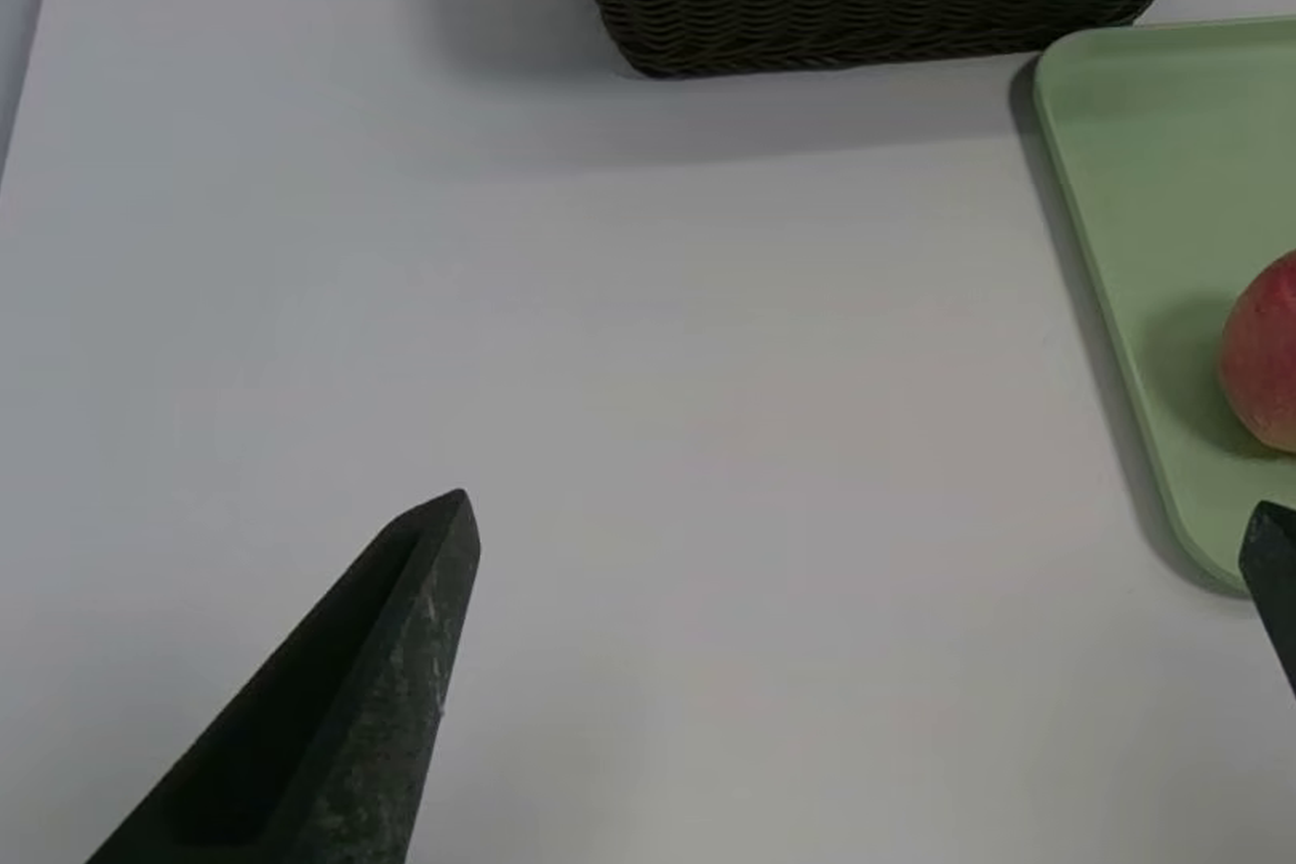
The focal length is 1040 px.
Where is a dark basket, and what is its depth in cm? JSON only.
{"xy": [890, 29], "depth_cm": 42.5}
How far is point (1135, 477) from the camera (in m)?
0.362
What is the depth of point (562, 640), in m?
0.333
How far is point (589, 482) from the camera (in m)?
0.356
